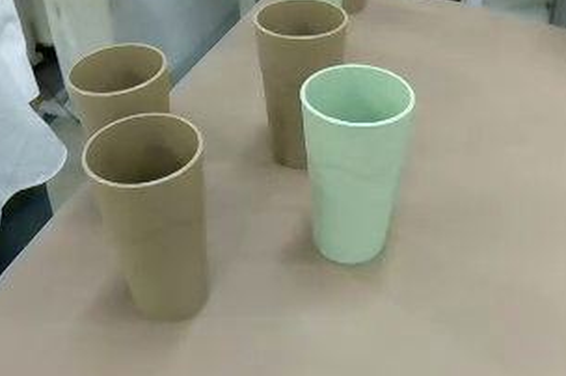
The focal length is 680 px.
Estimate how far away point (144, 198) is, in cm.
45.9
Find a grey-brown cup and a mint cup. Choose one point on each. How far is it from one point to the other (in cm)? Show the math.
Grey-brown cup: at (140, 162), depth ≈ 52.3 cm
Mint cup: at (360, 168), depth ≈ 51.1 cm
Offset across the image ≈ 17.1 cm
Depth offset = 52.3 − 51.1 = 1.2 cm
Total distance = √(offset across the image² + depth offset²) = √(17.1² + 1.2²) = 17.1 cm
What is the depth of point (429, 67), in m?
0.824
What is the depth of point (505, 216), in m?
0.630
